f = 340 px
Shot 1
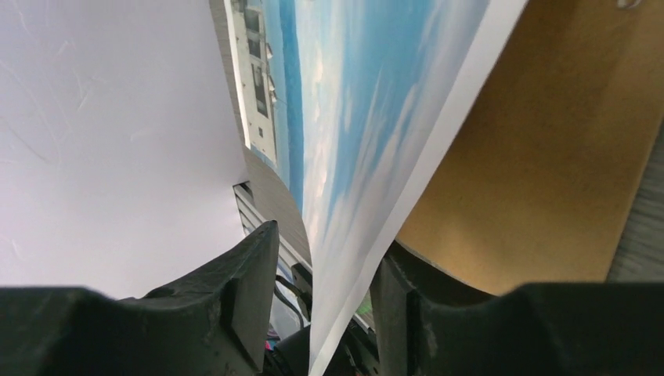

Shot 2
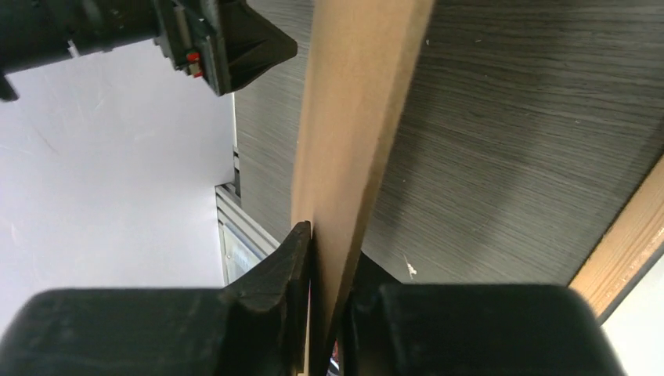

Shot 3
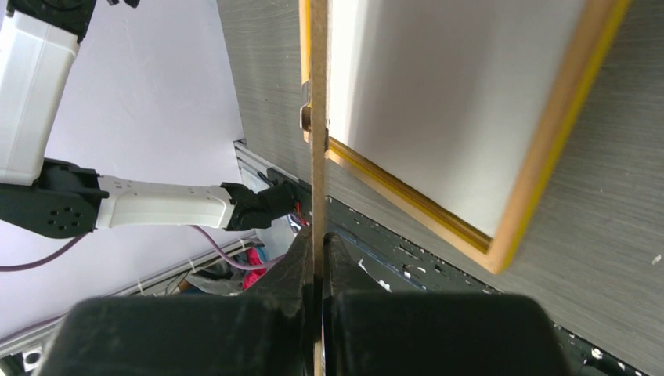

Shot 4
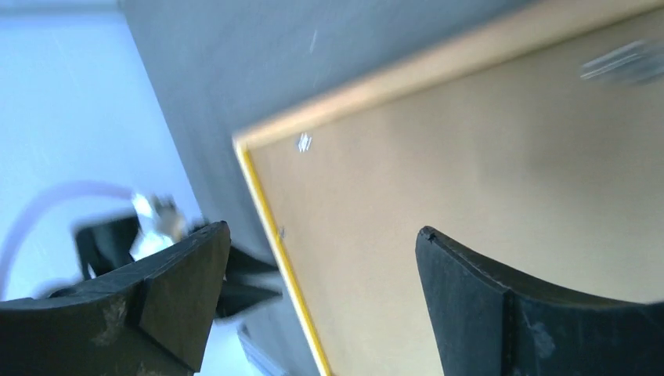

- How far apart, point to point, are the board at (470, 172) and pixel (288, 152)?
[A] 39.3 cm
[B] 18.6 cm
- B
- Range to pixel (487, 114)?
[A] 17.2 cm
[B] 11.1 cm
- A
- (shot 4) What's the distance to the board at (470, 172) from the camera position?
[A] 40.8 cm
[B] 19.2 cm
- B
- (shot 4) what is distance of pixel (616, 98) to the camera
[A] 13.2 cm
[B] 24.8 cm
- A
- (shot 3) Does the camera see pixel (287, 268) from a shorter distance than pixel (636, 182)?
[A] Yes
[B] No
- A
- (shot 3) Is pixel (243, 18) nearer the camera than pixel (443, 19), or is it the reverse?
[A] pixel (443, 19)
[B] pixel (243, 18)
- A
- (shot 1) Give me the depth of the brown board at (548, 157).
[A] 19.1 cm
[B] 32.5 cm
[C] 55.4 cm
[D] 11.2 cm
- D
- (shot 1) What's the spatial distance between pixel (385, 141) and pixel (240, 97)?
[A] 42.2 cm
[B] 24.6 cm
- B
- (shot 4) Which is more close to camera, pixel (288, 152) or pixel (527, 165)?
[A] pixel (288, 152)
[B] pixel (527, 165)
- B
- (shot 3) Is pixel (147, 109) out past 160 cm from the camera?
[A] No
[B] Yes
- A
